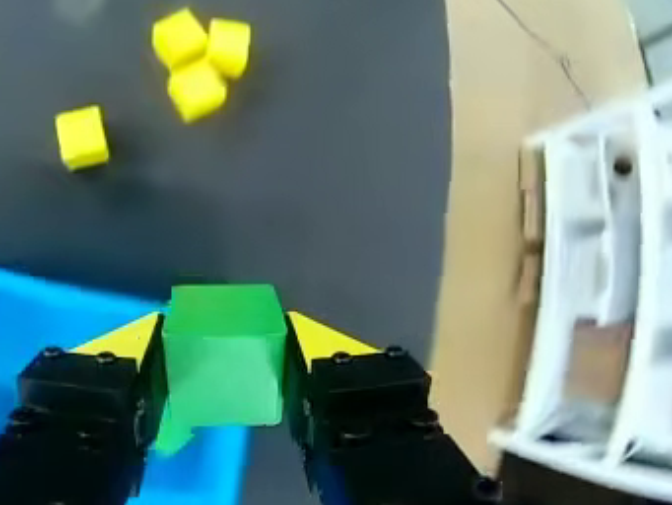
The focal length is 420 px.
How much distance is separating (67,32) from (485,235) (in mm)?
1103

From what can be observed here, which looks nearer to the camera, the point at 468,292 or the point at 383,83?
the point at 383,83

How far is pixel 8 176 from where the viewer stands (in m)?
0.22

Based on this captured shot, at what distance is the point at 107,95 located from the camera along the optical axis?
252 mm

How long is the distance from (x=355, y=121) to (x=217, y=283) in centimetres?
16.7

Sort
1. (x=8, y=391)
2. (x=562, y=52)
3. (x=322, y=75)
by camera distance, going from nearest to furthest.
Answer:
(x=8, y=391)
(x=322, y=75)
(x=562, y=52)

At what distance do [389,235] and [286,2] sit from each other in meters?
0.21

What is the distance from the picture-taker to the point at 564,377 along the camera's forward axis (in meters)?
1.12

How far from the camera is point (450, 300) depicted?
1075 millimetres

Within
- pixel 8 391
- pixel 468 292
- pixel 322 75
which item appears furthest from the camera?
pixel 468 292

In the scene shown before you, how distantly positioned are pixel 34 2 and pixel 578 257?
134.2cm

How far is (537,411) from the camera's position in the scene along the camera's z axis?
1.08 m

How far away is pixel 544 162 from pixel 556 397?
0.72m

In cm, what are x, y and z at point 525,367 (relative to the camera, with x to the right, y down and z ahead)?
(61.5, 38.6, 121.1)

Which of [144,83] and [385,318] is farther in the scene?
[385,318]

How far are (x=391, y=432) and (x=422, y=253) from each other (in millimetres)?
278

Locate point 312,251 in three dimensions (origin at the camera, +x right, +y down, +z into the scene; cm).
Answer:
(-1.8, -0.1, 31.2)

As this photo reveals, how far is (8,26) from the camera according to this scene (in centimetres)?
21.5

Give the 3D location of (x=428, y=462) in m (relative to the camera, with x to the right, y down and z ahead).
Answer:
(0.019, 0.040, 0.071)

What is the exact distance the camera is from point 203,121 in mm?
280

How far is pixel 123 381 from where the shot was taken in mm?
78

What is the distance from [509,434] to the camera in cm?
110.6

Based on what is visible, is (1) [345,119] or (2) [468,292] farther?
(2) [468,292]
